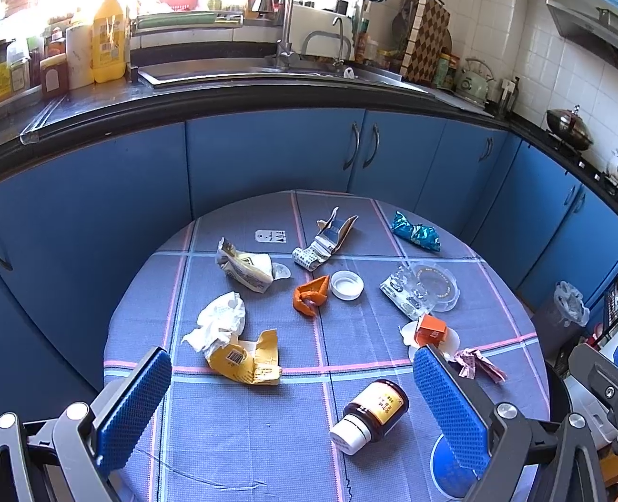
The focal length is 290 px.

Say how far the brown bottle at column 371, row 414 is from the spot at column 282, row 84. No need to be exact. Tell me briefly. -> roughly 49 cm
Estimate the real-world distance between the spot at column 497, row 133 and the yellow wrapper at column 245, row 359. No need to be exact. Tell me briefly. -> approx 135 cm
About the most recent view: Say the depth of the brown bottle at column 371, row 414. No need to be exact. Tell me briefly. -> 21 cm.
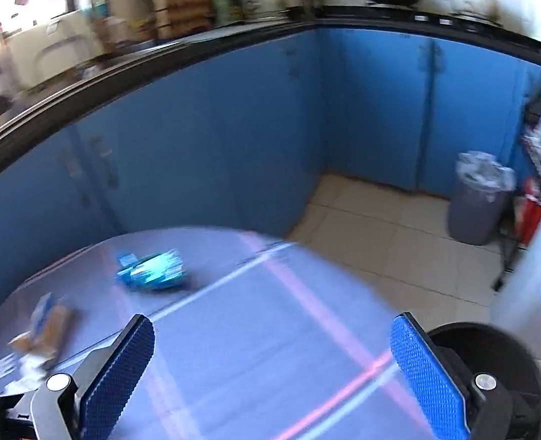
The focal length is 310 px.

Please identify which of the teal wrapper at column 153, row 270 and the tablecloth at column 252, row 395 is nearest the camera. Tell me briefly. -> The tablecloth, it seems.
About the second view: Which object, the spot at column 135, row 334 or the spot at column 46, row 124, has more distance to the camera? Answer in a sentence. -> My answer is the spot at column 46, row 124.
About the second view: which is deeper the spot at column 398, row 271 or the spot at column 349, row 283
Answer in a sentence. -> The spot at column 398, row 271, it's more distant.
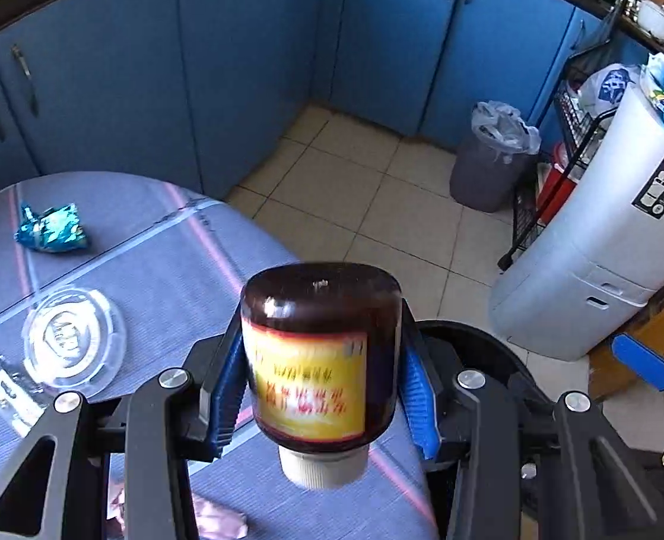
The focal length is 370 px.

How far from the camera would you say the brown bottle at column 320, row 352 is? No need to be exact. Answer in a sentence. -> The camera is 8 cm from the brown bottle at column 320, row 352.
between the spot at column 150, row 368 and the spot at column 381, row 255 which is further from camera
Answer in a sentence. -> My answer is the spot at column 381, row 255.
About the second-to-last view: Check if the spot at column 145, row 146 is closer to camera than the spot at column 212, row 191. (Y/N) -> Y
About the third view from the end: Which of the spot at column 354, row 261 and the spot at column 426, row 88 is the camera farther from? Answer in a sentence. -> The spot at column 426, row 88 is farther.
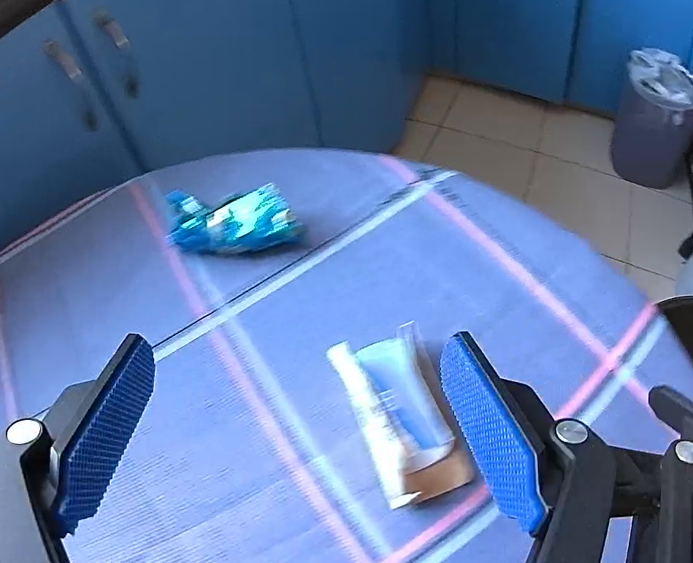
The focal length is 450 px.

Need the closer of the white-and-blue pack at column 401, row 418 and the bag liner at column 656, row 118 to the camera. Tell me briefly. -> The white-and-blue pack, it seems.
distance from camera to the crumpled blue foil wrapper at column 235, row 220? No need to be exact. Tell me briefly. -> 26 cm or so.
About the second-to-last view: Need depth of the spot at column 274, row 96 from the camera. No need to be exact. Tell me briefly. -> About 104 cm from the camera.
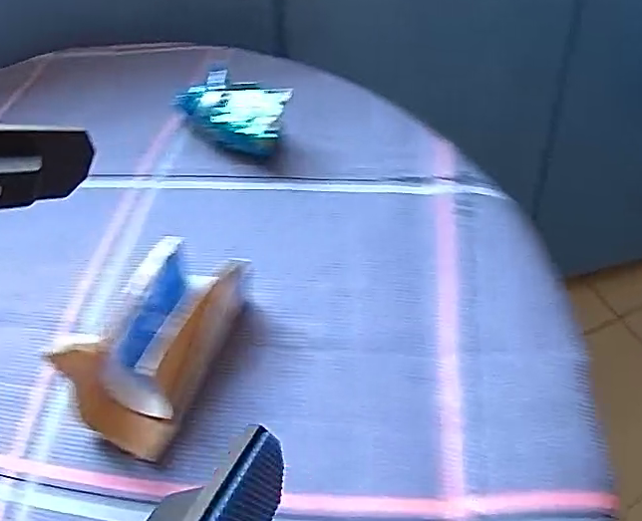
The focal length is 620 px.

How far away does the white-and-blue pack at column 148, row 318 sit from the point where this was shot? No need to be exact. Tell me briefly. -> About 22 cm.
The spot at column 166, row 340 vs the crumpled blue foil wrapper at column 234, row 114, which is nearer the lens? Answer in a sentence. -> The spot at column 166, row 340 is closer to the camera.
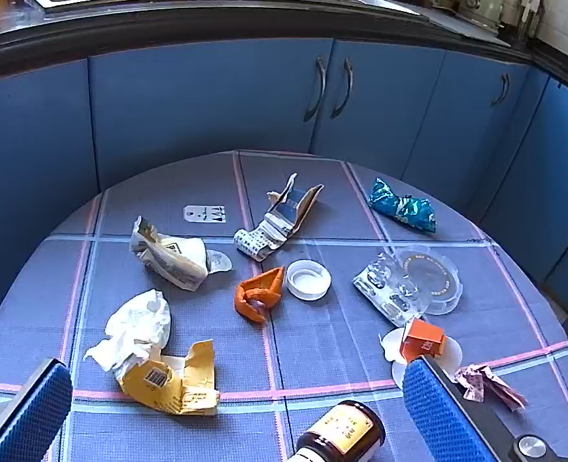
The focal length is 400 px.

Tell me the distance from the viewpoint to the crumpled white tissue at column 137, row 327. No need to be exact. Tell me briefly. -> Close to 27 cm.
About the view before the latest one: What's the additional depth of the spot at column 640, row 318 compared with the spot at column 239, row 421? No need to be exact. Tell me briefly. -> 78 cm behind.
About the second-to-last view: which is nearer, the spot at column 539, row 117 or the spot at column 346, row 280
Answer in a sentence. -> Pretty sure it's the spot at column 346, row 280.
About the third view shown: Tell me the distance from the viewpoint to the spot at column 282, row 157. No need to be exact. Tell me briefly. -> 123 cm.
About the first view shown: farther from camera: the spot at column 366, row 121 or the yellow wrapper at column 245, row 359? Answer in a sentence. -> The spot at column 366, row 121 lies farther out.
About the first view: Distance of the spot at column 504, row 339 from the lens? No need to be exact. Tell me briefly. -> Close to 34 cm.
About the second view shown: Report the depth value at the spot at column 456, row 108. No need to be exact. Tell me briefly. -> About 102 cm from the camera.
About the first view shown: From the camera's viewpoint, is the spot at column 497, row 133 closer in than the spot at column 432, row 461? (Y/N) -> N
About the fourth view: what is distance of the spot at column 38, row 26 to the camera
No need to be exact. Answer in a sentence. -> It's 29 cm away.
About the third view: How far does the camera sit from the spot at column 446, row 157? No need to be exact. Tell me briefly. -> Somewhere near 135 cm.
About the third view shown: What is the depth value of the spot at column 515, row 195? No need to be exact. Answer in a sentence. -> It's roughly 111 cm from the lens.
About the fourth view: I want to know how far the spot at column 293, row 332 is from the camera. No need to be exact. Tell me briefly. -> About 25 cm from the camera.
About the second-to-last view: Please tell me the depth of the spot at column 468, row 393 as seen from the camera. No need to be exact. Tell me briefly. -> Estimated at 21 cm.
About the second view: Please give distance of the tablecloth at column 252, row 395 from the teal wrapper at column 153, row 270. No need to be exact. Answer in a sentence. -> I get 16 cm.
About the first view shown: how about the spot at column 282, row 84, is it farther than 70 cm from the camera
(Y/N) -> N
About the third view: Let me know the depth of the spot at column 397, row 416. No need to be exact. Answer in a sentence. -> It's roughly 22 cm from the lens.
